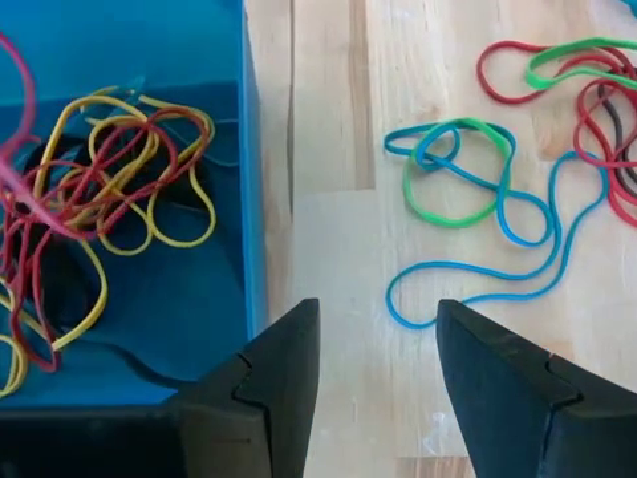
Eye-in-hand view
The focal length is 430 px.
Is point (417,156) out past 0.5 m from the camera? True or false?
False.
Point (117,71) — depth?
I'd say 23.4 cm.
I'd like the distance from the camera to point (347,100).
Close to 24.2 cm.
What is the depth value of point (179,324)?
Estimated at 21.0 cm.
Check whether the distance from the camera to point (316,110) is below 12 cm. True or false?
False.
